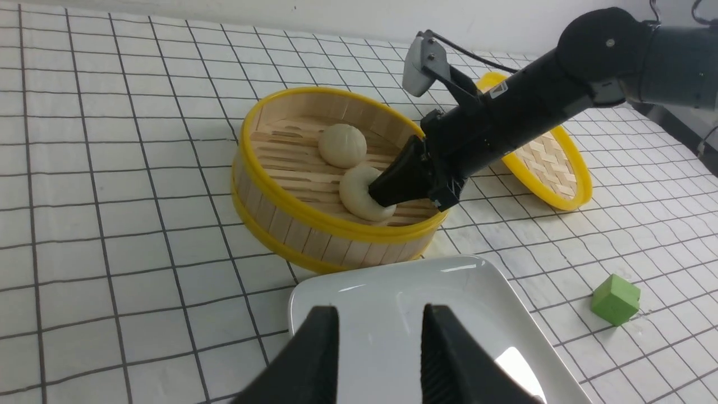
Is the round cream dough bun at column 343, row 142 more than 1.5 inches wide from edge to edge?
yes
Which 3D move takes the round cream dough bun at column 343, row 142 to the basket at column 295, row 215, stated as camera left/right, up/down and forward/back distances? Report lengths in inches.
left by 1, down by 3 and back by 4
